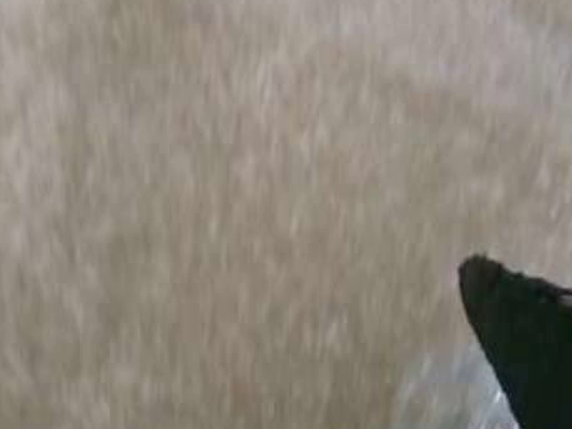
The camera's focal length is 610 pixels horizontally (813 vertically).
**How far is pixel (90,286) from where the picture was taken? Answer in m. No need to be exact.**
0.22 meters

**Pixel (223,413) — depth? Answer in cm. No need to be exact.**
21 centimeters

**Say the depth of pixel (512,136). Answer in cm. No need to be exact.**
28 centimeters

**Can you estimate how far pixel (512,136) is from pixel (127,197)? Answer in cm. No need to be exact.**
16 centimeters

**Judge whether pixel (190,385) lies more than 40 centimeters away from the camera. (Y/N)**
N

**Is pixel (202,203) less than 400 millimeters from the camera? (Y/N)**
Y

